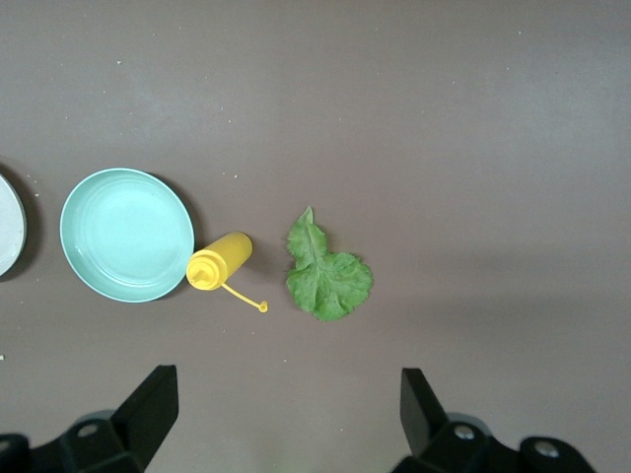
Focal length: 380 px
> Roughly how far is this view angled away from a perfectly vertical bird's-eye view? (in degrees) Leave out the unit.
11
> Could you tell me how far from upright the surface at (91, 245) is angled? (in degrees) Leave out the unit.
77
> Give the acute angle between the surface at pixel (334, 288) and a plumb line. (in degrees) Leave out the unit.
85
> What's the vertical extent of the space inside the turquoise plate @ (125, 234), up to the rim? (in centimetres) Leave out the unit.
1.9
